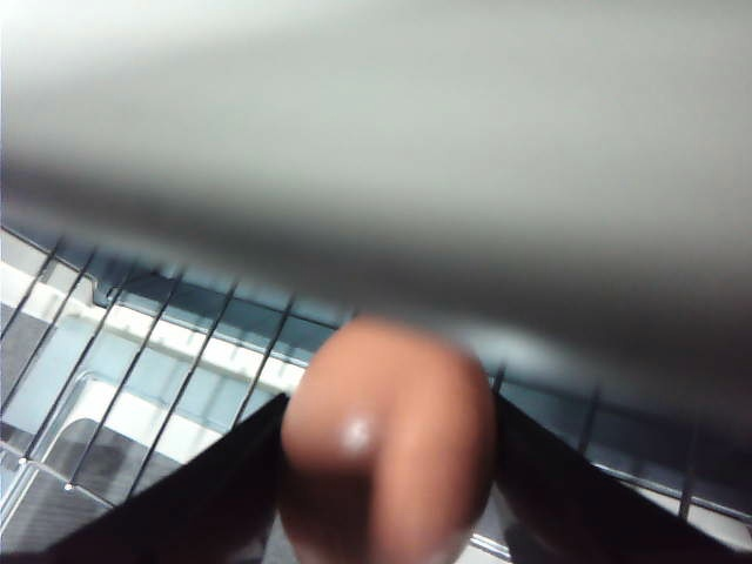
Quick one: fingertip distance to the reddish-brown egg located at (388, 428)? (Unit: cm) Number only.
3.7
